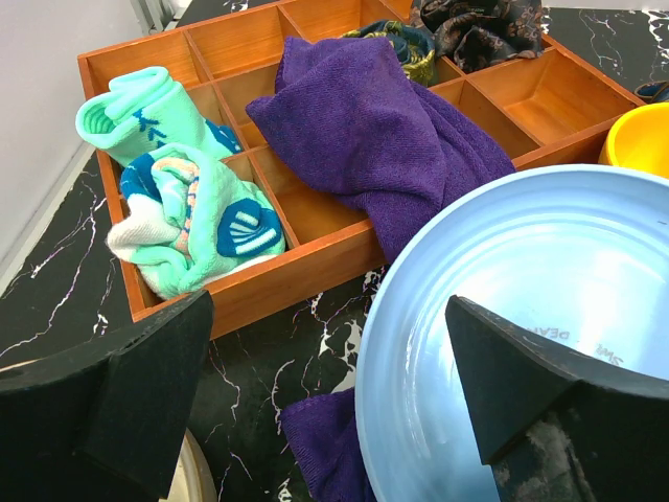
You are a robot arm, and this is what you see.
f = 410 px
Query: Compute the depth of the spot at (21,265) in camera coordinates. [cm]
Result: 27.7 cm.
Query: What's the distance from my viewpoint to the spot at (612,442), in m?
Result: 0.063 m.
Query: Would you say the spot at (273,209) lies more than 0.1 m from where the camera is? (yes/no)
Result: Yes.
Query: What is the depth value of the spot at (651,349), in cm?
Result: 19.4 cm.
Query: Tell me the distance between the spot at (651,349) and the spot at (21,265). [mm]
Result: 379 mm.
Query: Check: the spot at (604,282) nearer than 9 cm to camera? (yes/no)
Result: No.
